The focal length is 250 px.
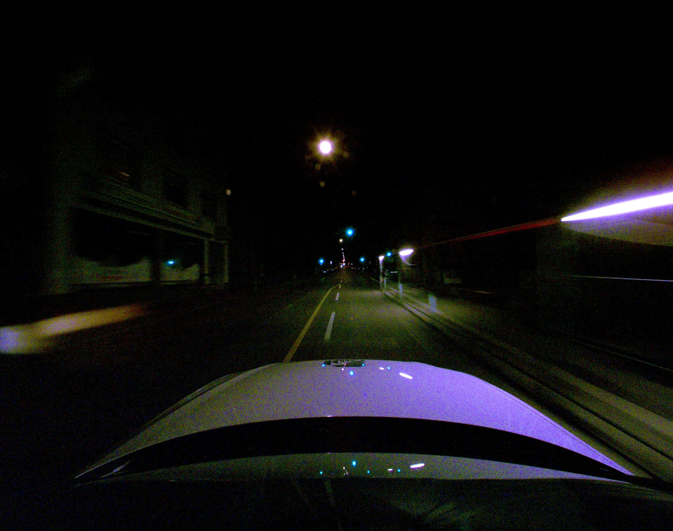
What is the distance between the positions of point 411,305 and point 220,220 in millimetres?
13636

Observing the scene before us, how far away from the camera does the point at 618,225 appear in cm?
1636

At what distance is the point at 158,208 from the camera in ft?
35.6

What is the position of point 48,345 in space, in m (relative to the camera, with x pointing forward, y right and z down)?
(5.48, -6.37, 1.75)

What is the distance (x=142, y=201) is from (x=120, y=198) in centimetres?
96

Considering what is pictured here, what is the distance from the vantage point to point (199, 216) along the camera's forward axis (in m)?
14.2

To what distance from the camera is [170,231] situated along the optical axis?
38.8 ft

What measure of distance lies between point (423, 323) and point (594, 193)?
26.7m

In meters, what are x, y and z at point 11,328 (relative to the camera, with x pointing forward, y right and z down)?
(6.87, -9.00, 1.75)

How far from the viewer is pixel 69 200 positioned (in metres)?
7.53

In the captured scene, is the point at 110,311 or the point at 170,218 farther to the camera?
the point at 170,218

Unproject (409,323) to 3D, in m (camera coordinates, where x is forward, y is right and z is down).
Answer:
(6.57, 1.78, 1.54)

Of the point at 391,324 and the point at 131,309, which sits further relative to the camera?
the point at 131,309

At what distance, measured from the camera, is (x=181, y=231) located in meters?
12.6

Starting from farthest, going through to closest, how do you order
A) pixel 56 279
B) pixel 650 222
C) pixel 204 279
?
pixel 650 222 → pixel 204 279 → pixel 56 279

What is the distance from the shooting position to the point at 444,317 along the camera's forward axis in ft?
23.1

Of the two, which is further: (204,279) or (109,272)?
(204,279)

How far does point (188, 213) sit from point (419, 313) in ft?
40.2

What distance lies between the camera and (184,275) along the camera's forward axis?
509 inches

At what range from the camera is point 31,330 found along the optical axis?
6622 mm

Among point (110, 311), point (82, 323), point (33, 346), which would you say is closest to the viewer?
point (33, 346)

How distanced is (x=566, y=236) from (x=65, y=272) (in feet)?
80.9

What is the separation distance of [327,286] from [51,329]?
1464cm
